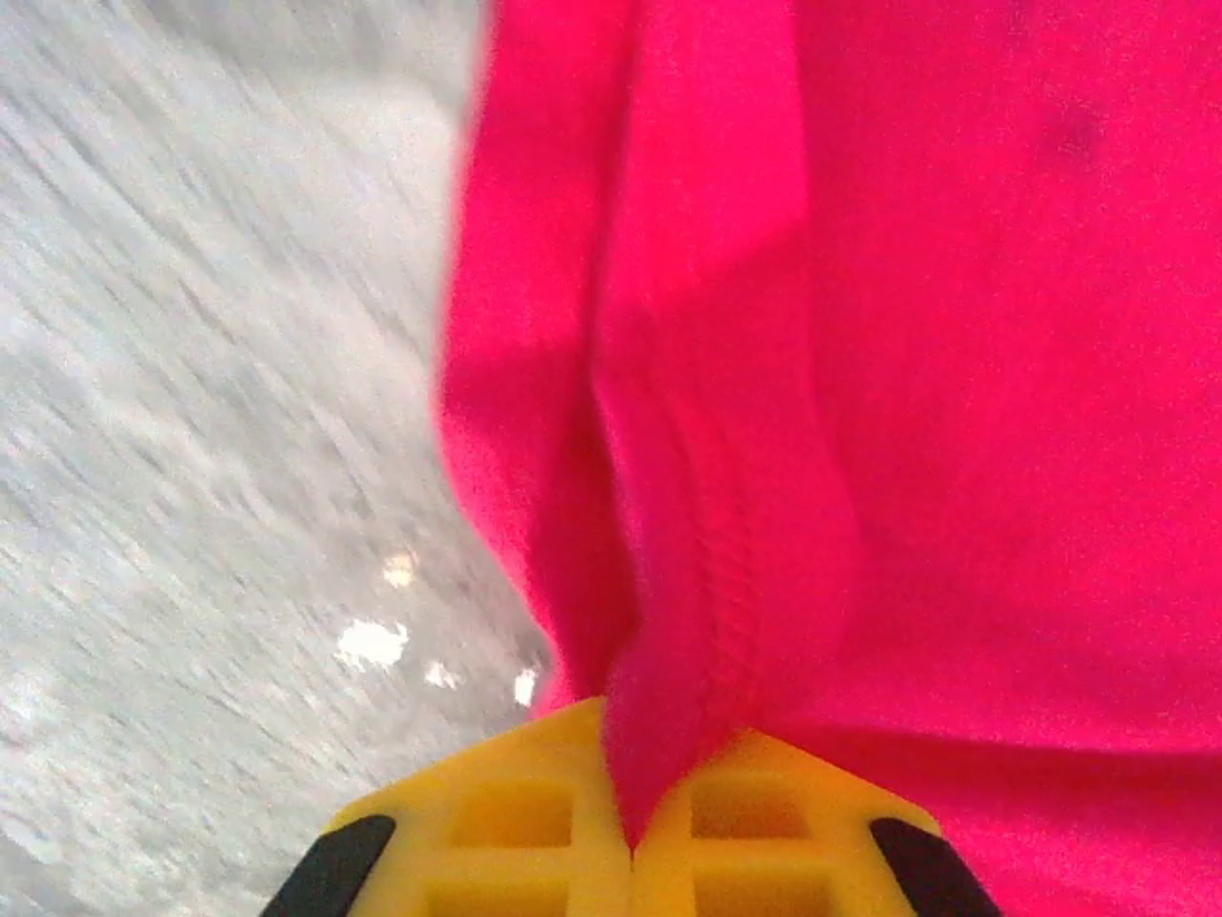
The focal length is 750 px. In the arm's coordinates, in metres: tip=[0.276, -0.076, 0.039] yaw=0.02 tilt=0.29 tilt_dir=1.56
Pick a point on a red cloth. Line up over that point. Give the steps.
Red cloth: at (833, 373)
Spot straight below the gripper: (629, 686)
Offset right in the picture ≈ 0.029 m
Offset up in the picture ≈ 0.044 m
Picture right, in the arm's axes = (cos(yaw), sin(yaw)) = (cos(0.02), sin(0.02)) = (1.000, 0.020)
Picture up, in the arm's axes = (-sin(yaw), cos(yaw)) = (-0.020, 1.000)
Move = offset right × picture right + offset up × picture up = 0.029 × (1.000, 0.020) + 0.044 × (-0.020, 1.000) = (0.028, 0.045) m
New position = tip + move = (0.276, -0.076) + (0.028, 0.045) = (0.304, -0.031) m
Length of the move = √(0.028² + 0.045²) = 0.053 m
Lined up before moving (within 0.02 m)? 0.053 ≥ 0.02, so no
